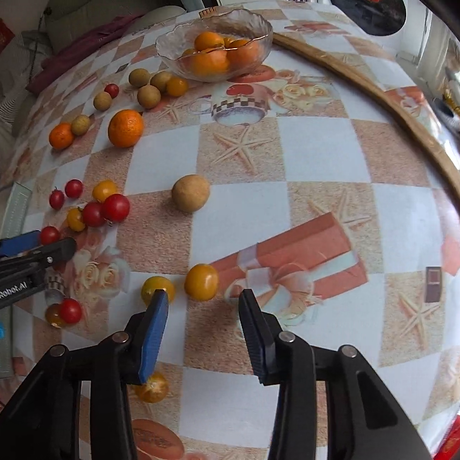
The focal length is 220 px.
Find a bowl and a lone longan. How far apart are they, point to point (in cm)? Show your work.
Bowl: at (169, 57), depth ≈ 14.8 cm
Lone longan: at (190, 193), depth ≈ 13.3 cm
Offset in the image plane ≈ 14.5 cm
Depth offset = 14.8 - 13.3 = 1.5 cm
Total distance = sqrt(offset in the image plane^2 + depth offset^2) = sqrt(14.5^2 + 1.5^2) = 14.6 cm
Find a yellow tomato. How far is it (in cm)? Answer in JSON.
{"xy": [201, 282], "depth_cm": 12.4}
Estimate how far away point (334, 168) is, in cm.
12.7
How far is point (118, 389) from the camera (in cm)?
4.8
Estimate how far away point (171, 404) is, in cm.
12.3
